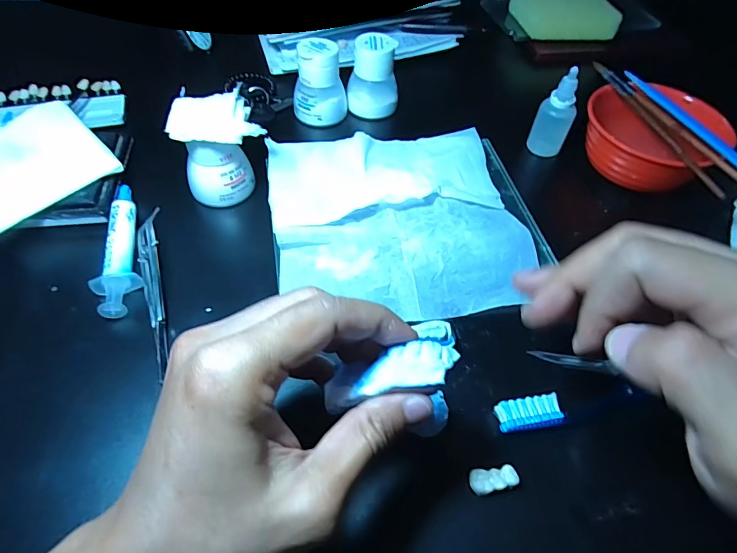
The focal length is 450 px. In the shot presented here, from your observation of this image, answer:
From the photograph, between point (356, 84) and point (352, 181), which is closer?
point (352, 181)

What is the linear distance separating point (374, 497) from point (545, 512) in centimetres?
8.9

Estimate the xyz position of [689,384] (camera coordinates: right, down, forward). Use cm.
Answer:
(9.8, 3.3, 13.5)

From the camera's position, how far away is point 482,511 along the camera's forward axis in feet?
0.757

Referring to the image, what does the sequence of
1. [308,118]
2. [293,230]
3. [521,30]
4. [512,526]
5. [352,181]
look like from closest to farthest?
[512,526], [293,230], [352,181], [308,118], [521,30]

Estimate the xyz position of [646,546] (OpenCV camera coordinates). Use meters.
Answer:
(0.141, 0.137, 0.226)

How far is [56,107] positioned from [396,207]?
28.6 cm

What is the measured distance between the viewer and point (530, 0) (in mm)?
522

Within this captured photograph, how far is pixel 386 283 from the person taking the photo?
301 mm

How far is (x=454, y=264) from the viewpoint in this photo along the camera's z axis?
0.310m

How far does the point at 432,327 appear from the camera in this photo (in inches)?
10.53

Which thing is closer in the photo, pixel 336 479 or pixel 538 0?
pixel 336 479

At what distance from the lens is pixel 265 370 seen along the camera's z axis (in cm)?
15.1

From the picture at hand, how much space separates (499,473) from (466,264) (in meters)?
0.134

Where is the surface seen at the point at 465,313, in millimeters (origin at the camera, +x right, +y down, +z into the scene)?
(66, 25, 303)

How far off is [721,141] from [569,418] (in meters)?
0.256

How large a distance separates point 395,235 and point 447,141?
0.377 feet

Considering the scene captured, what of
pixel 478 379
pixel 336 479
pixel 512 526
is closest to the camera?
pixel 336 479

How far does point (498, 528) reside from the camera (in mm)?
226

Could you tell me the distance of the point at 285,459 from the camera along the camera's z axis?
16.0cm

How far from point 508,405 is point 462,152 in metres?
0.209

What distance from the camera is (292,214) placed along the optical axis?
0.320 meters
